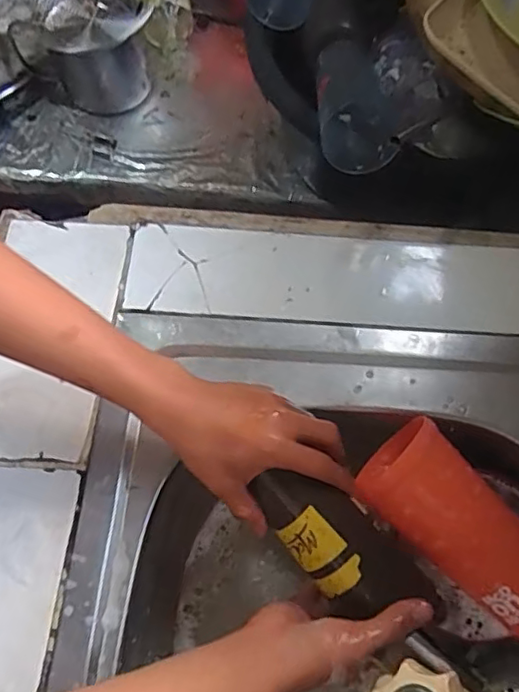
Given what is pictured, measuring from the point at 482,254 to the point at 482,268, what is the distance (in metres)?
0.017

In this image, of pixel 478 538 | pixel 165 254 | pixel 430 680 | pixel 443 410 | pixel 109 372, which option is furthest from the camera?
pixel 165 254

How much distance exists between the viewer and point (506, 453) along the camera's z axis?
1.644 feet

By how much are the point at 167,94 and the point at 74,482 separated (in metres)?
0.607

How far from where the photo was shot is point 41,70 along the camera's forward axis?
0.847m

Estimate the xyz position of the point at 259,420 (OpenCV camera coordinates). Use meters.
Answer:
(0.002, 0.053, 0.423)

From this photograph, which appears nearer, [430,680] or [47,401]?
[430,680]

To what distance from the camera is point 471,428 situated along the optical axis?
1.664ft

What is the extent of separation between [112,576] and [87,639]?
0.144 feet

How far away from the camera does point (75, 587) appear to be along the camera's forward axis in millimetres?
459

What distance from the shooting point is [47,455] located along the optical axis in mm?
502

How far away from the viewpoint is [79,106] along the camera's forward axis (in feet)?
2.848

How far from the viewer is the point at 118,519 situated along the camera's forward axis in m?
0.476

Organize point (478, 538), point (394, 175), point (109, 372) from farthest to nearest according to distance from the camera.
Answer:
point (394, 175)
point (478, 538)
point (109, 372)

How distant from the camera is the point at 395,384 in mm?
516

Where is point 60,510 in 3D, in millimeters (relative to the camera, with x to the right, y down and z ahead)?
(-152, 128, 483)

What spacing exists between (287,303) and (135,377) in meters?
0.189

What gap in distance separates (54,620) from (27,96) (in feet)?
2.356

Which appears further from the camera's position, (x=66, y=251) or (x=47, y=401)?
(x=66, y=251)

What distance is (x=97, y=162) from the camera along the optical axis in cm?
82.4

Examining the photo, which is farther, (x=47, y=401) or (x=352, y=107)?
(x=352, y=107)

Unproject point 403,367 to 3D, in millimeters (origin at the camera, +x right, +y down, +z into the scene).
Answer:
(131, 19, 521)

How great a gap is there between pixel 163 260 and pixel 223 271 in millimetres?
58
